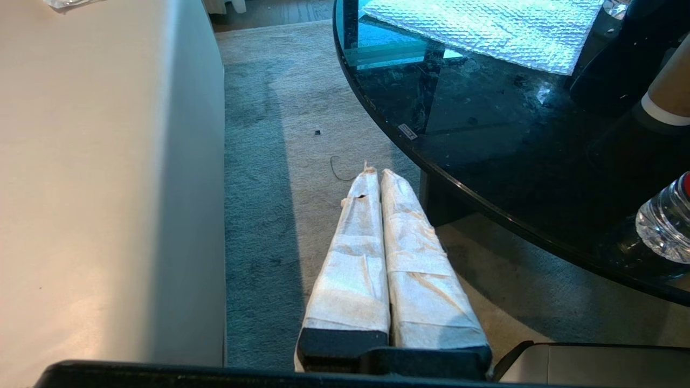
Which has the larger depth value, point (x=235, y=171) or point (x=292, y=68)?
Point (x=292, y=68)
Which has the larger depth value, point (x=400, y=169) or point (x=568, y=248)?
Point (x=400, y=169)
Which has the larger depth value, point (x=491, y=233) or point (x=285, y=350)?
Point (x=491, y=233)
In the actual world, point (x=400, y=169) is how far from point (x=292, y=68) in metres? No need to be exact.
0.54 m
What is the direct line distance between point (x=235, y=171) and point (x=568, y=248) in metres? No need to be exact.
0.79 m
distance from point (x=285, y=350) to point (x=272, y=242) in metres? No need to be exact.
0.24 m
